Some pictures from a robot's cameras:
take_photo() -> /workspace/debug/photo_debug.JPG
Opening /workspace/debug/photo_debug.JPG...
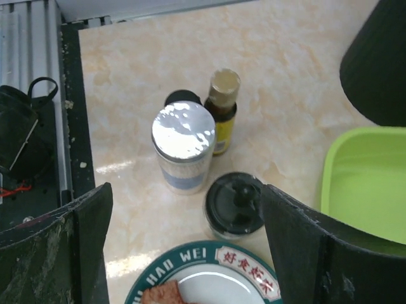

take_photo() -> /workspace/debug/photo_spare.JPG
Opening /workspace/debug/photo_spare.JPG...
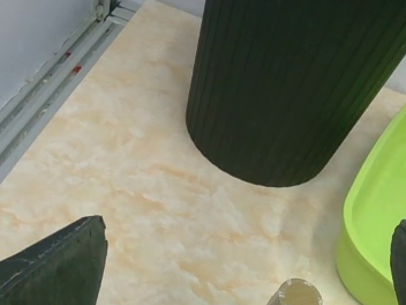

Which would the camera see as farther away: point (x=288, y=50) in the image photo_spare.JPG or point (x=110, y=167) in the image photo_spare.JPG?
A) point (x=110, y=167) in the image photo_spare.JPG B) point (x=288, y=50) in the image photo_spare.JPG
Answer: A) point (x=110, y=167) in the image photo_spare.JPG
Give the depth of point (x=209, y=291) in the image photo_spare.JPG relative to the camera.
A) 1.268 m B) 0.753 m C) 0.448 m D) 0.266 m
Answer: C) 0.448 m
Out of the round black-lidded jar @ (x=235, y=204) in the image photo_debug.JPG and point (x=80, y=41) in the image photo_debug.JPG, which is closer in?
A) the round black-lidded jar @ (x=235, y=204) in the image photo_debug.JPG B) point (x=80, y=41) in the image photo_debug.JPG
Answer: A) the round black-lidded jar @ (x=235, y=204) in the image photo_debug.JPG
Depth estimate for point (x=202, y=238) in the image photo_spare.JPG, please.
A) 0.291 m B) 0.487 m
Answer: B) 0.487 m
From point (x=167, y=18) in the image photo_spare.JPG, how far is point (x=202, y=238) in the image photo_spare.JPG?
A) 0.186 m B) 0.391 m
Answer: B) 0.391 m
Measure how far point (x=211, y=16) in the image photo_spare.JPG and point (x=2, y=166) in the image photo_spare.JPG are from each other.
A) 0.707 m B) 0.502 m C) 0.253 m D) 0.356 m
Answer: C) 0.253 m
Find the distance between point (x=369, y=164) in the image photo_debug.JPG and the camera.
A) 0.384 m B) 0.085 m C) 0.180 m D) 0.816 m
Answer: A) 0.384 m
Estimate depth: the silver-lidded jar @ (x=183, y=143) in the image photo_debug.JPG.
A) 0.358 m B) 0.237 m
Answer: B) 0.237 m
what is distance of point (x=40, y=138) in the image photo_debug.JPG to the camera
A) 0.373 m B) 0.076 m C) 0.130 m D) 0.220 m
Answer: A) 0.373 m
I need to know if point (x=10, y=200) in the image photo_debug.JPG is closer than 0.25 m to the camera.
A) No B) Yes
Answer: A) No
